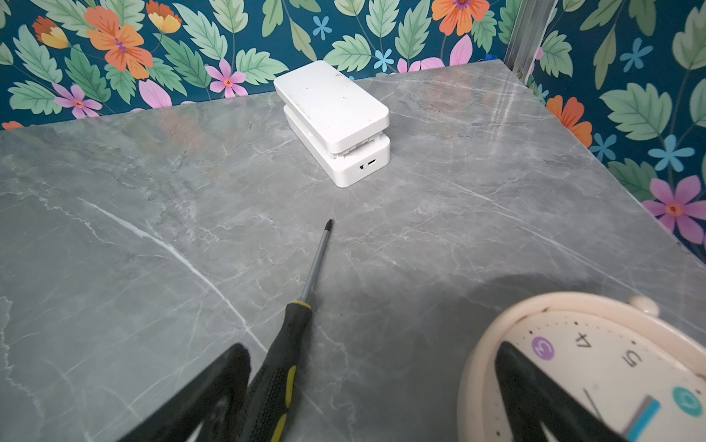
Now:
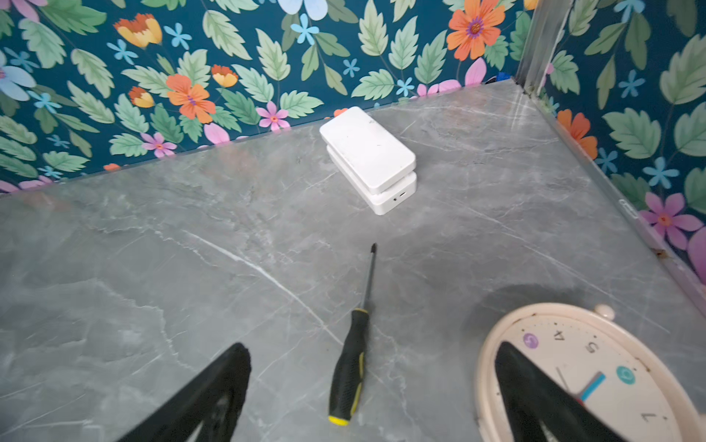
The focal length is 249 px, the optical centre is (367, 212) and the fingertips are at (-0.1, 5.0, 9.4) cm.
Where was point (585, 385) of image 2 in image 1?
[632, 418]
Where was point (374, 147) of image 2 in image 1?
[338, 100]
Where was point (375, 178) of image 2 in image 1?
[337, 132]
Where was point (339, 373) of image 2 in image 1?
[250, 398]
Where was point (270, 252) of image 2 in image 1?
[190, 227]
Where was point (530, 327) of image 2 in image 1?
[540, 328]
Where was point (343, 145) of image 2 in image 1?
[301, 98]
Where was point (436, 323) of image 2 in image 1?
[406, 324]
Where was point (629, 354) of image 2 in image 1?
[686, 368]
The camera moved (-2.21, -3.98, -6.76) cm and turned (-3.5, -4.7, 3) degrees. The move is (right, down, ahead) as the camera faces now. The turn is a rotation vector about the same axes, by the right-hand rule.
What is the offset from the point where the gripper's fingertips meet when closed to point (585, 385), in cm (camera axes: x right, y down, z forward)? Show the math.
Same point in image 1: (632, 418)
Lens distortion: small
With the camera's turn undone = (632, 418) rotated by (3.5, 4.7, -3) degrees = (676, 397)
Parallax in x = 676 − 585 = 91 px
Pixels from centre = 676 − 367 = 309 px
Depth = (focal length × move right − pixels from centre × move ahead) / parallax = (249 × (-2.21) − 309 × (-6.76)) / 91 = (-550.29 − (-2088.84)) / 91 = 1538.55 / 91 = 16.9 cm
Right of the camera ≈ 14.8 cm
Down from the camera ≈ 11.1 cm
From the fingertips = (right, down, depth) − fingertips = (14.8, 11.1, 16.9) − (-0.1, 5.0, 9.4) = (14.9, 6.1, 7.5) cm
Would closing now pinch that exact spot? no
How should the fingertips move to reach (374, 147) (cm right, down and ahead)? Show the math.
Same point in image 1: (338, 100)
Lens distortion: small
With the camera's turn undone = (338, 100) rotated by (3.5, 4.7, -3) degrees = (352, 83)
Parallax in y = 83 − 147 = -64 px
Pixels from centre = 83 − 212 = -129 px
Depth = (focal length × move down − pixels from centre × move ahead) / parallax = (249 × (-3.98) − (-129) × (-6.76)) / (-64) = (-991.02 − 872.04) / (-64) = -1863.06 / (-64) = 29.1 cm
Right of the camera ≈ 0.7 cm
Down from the camera ≈ -7.2 cm
From the fingertips = (right, down, depth) − fingertips = (0.7, -7.2, 29.1) − (-0.1, 5.0, 9.4) = (0.8, -12.2, 19.7) cm
Would closing now pinch that exact spot? no
